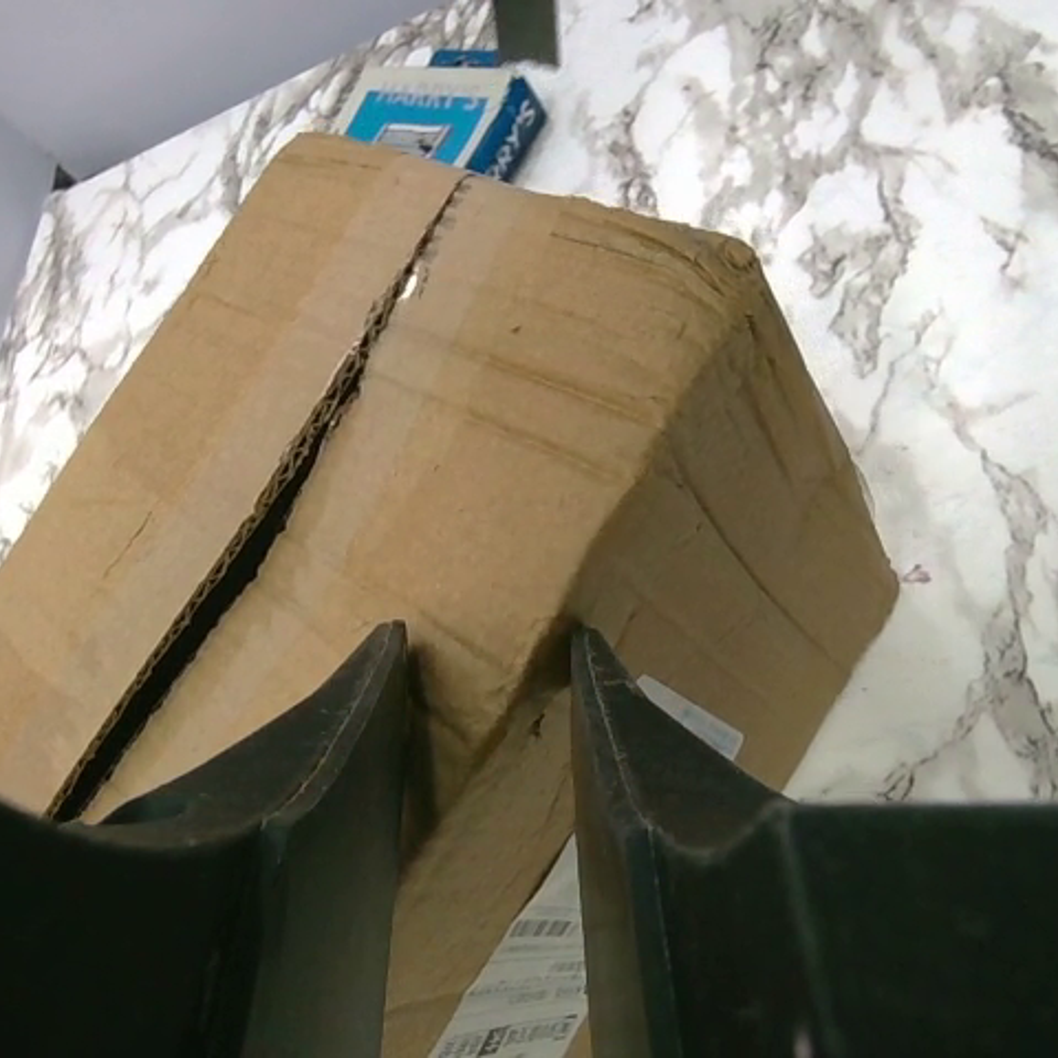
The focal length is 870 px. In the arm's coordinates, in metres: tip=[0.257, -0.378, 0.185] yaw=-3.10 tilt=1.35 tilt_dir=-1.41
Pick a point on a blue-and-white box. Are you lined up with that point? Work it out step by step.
Blue-and-white box: at (472, 120)
Spot straight below the gripper: (493, 648)
Error right in the picture ≈ -0.091 m
Error up in the picture ≈ 0.332 m
Picture right, in the arm's axes = (cos(yaw), sin(yaw)) = (cos(-3.10), sin(-3.10)) = (-0.999, -0.042)
Picture up, in the arm's axes = (-sin(yaw), cos(yaw)) = (0.042, -0.999)
Move = error right × picture right + error up × picture up = -0.091 × (-0.999, -0.042) + 0.332 × (0.042, -0.999) = (0.105, -0.328) m
Goal = tip + move = (0.257, -0.378) + (0.105, -0.328) = (0.362, -0.706) m
Distance to move = √(0.105² + (-0.328)²) = 0.344 m
Lined up (within 0.02 m)? 0.344 ≥ 0.02, so no
